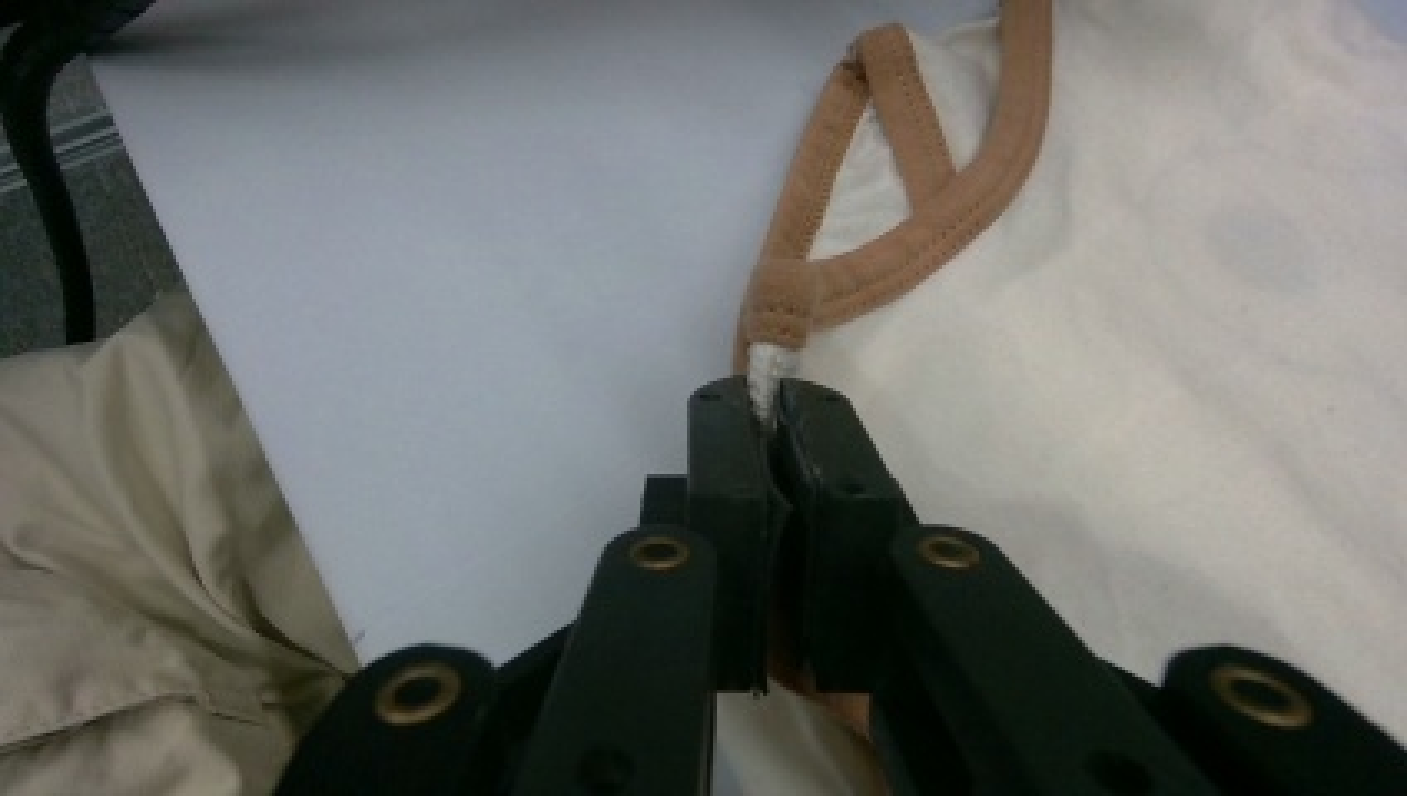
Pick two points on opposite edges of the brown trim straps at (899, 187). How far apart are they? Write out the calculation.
True size ≈ 4.5 cm
Opposite edges: (797, 149), (989, 221)
Size in the image = √((989 − 797)² + (221 − 149)²) = 205 px
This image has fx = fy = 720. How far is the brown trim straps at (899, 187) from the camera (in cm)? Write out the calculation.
Depth = focal length × true size ÷ size in the image = 720 × 4.5 ÷ 205 = 15.8 cm
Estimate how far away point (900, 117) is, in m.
0.166
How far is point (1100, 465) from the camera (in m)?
0.132
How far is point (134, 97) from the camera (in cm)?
17.5
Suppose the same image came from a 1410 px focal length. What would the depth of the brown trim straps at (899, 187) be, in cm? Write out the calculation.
Depth = focal length × true size ÷ size in the image = 1410 × 4.5 ÷ 205 = 31.0 cm
